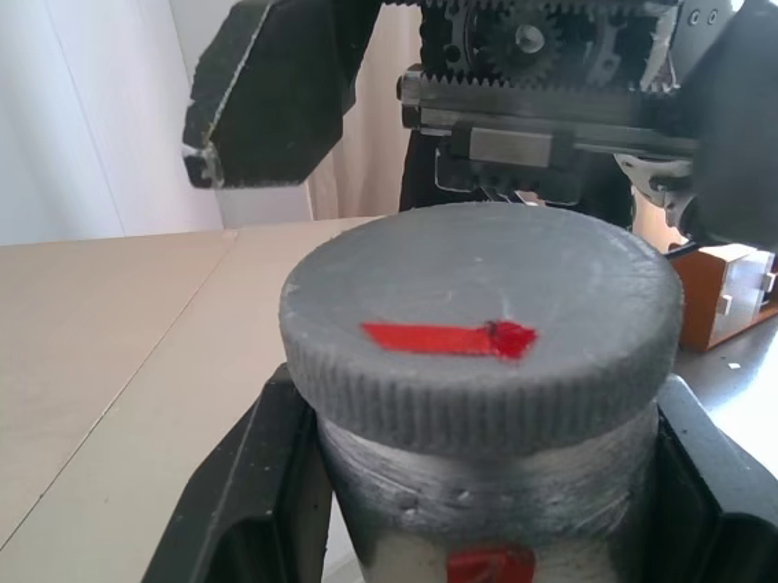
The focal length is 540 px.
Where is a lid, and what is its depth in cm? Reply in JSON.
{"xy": [480, 338], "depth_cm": 5.8}
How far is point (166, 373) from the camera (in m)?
0.422
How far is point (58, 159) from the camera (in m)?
0.933
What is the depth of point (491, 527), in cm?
6.1
